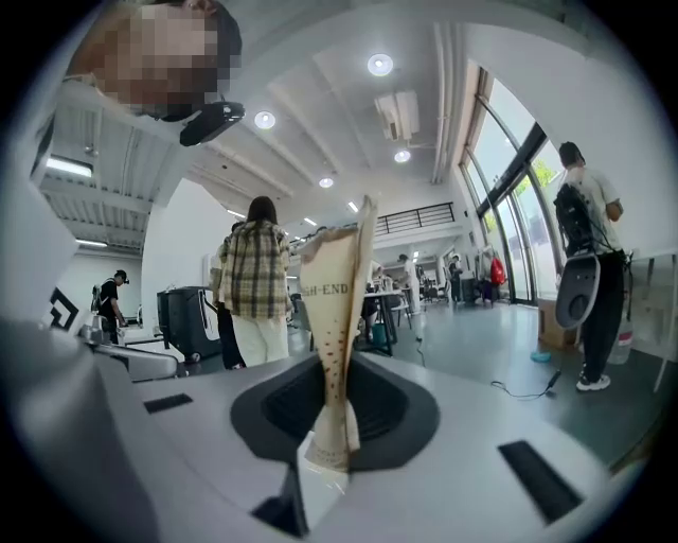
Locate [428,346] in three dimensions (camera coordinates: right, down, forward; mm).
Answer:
(1149, 960, 1839)

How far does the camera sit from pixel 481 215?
3660mm

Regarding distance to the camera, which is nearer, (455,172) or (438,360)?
(438,360)

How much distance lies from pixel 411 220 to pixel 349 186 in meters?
3.27

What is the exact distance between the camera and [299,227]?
348.37 inches

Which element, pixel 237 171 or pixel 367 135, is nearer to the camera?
pixel 367 135

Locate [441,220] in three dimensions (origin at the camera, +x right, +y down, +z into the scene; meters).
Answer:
(3.838, -2.026, 5.370)

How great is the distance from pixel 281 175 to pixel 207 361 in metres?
7.20

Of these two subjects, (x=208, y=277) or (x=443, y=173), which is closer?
(x=208, y=277)

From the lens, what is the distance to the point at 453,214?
527.6 cm

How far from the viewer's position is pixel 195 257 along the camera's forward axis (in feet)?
9.30

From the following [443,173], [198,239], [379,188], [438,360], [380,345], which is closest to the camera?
[438,360]

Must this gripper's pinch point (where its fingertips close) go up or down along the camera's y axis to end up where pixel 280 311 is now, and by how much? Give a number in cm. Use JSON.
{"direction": "down", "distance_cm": 18.3}

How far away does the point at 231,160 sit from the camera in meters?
4.78

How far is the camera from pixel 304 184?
271.77 inches

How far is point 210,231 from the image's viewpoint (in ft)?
10.49

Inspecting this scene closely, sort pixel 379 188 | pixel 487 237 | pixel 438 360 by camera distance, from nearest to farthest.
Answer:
pixel 438 360, pixel 487 237, pixel 379 188

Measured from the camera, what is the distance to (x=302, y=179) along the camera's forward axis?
6657 millimetres

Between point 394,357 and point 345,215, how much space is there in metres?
7.81

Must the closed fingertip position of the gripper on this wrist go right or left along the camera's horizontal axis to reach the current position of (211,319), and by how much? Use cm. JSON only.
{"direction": "left", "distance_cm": 195.6}

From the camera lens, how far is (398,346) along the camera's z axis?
2.01 m

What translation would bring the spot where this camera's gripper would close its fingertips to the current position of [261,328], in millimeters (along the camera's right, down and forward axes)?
(-499, 298, 819)

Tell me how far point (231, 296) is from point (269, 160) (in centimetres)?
685.9

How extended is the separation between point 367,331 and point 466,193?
5244 millimetres

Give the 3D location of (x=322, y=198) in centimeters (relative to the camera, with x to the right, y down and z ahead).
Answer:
(-90.9, -370.0, 752.1)

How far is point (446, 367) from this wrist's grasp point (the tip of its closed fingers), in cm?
175.7

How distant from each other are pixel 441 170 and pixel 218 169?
8.71 m
